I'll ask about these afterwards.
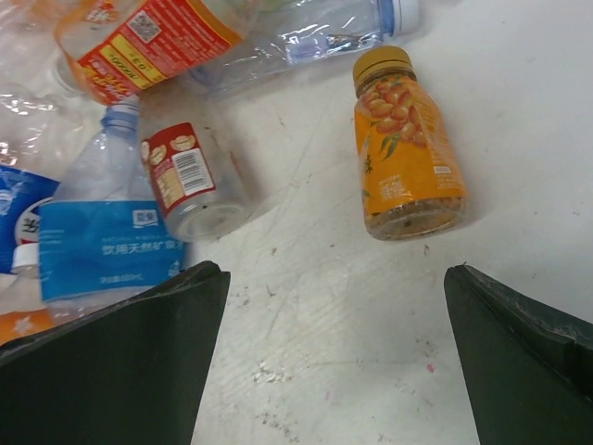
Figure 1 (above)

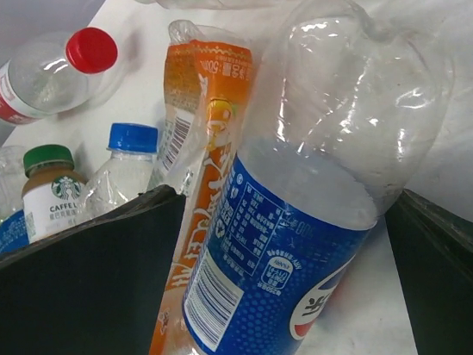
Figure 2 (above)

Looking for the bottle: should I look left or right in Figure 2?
left
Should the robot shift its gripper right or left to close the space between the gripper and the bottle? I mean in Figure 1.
right
